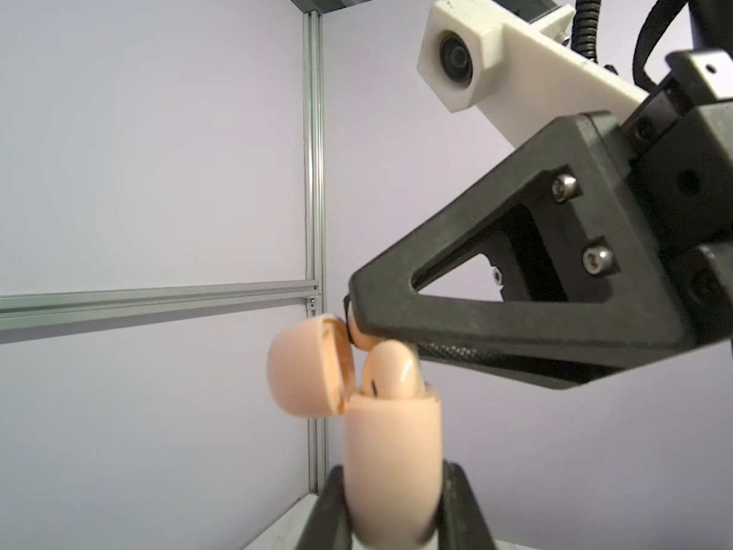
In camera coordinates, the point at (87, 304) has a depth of 49.3 cm.
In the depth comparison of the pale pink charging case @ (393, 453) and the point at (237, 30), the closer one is the pale pink charging case @ (393, 453).
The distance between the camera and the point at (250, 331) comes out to 74.7 cm.
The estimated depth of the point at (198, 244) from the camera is 64.4 cm.
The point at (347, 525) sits 8.2 cm from the camera.
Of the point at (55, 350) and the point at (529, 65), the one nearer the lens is the point at (529, 65).
